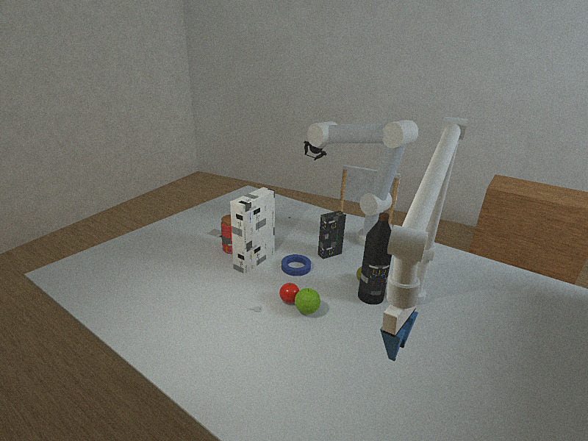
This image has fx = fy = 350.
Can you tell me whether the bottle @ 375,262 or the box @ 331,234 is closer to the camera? The bottle
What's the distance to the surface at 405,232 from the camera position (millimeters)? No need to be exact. 577 millimeters
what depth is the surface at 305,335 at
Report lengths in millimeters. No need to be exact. 1015 millimeters
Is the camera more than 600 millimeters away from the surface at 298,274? Yes
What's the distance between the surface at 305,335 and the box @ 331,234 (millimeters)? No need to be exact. 460 millimeters
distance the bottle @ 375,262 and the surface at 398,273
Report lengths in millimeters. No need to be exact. 485 millimeters
